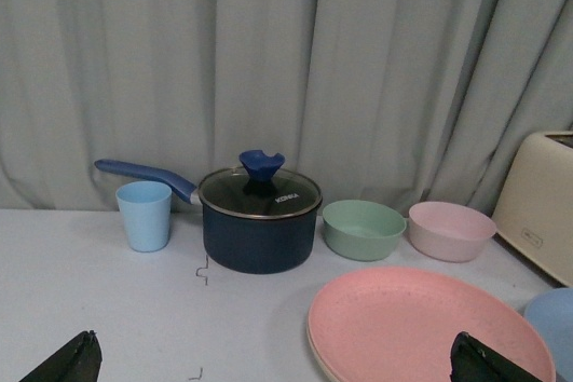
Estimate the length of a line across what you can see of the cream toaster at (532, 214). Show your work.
Real size ≈ 18.2 cm
Endpoints: (532, 134), (532, 261)
Size in pixels = 261 − 134 = 127 px
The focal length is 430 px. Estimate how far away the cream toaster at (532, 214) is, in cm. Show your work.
Depth = focal length × real size ÷ size in pixels = 430 × 18.2 ÷ 127 = 61.6 cm
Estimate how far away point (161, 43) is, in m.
0.557
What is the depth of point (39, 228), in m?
0.677
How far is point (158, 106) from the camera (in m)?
0.603
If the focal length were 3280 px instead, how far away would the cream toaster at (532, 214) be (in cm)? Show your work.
Depth = focal length × real size ÷ size in pixels = 3280 × 18.2 ÷ 127 = 470.0 cm
